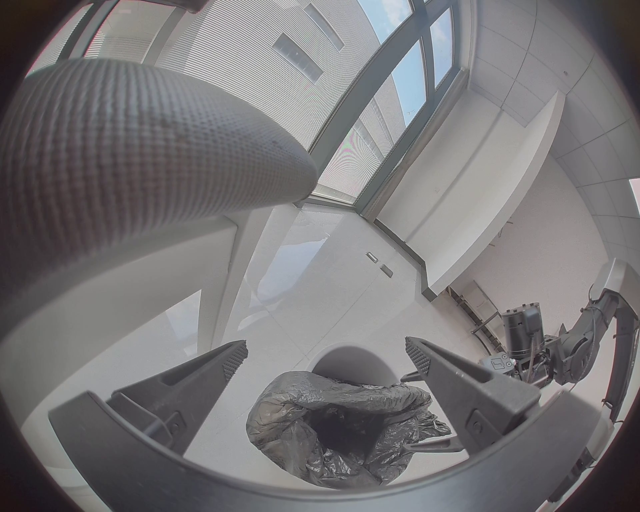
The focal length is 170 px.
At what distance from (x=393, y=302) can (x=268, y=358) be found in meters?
0.865

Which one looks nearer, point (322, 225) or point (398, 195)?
point (322, 225)

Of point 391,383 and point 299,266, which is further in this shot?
point 299,266

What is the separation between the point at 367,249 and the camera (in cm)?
151.3

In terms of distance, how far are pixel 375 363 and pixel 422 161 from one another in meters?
2.912

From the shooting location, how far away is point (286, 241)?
2.858 ft

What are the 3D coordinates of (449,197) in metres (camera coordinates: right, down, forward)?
(1.922, -0.887, 2.118)

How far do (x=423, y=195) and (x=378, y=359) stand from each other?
108.49 inches

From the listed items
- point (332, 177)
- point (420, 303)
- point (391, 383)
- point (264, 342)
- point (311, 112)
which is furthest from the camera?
point (332, 177)

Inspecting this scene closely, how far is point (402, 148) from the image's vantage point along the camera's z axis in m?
2.058

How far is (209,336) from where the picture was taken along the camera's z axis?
170mm

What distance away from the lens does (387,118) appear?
1.483 m

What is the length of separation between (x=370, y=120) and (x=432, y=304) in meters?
1.869

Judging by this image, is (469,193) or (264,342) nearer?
(264,342)

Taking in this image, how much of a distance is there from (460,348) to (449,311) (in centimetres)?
62.1

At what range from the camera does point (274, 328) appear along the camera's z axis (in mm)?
481

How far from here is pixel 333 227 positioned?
56.28 inches

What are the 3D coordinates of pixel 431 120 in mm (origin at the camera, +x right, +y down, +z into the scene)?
(1525, -1870, 1695)

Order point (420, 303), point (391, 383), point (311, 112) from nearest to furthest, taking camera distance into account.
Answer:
point (391, 383) → point (311, 112) → point (420, 303)

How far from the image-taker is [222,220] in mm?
87

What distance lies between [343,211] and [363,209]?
24.46 inches

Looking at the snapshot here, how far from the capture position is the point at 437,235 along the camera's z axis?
7.648 ft

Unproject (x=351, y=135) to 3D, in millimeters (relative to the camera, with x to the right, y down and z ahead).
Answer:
(277, -1090, 1337)
